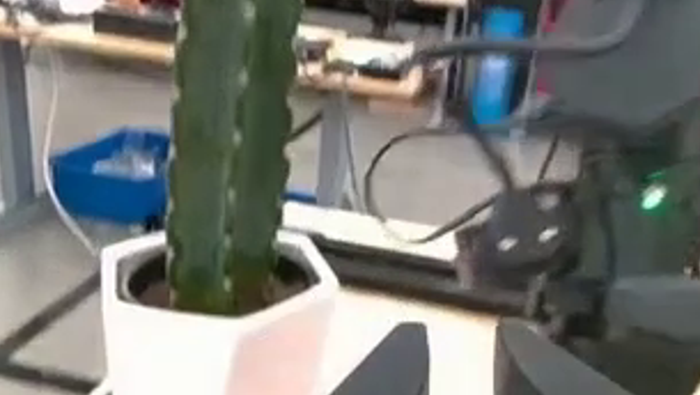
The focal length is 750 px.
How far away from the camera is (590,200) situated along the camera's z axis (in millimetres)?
334

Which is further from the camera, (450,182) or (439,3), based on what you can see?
(439,3)

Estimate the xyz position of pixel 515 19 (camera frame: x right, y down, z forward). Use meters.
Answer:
(1.013, -1.083, 4.533)

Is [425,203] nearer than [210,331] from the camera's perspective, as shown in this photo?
No

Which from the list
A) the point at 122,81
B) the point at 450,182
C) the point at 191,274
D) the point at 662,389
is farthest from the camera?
the point at 122,81

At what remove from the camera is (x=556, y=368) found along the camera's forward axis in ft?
0.282

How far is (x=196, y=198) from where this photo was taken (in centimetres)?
39.9

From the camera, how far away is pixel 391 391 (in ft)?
0.263

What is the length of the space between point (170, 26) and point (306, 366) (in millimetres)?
1905

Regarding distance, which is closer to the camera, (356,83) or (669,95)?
(669,95)

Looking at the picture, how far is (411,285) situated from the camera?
0.719 meters

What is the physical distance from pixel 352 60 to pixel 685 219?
6.032 feet

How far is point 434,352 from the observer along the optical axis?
0.631 metres

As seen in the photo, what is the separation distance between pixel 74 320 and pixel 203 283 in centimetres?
196.1

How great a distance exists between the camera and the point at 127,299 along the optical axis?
419mm

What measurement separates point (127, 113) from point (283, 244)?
343.2 cm

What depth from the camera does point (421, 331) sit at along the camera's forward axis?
0.102m

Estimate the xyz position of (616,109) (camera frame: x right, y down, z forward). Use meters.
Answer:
(0.103, -0.034, 0.283)

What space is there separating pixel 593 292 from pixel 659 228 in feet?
0.136

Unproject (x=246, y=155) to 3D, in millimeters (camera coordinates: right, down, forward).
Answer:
(-53, -22, 391)

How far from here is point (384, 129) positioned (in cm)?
436.9

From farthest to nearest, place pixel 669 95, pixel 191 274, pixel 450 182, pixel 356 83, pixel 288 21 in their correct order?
pixel 450 182 → pixel 356 83 → pixel 191 274 → pixel 288 21 → pixel 669 95

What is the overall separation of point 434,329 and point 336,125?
5.218 ft
